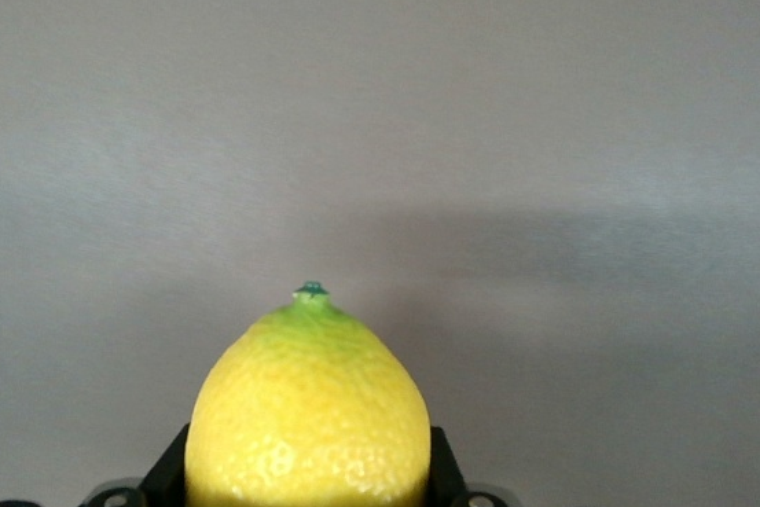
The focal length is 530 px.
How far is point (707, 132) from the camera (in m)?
0.224
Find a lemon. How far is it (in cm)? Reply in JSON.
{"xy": [309, 437], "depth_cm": 10.9}
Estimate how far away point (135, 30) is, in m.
0.222
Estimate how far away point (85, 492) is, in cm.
24.1
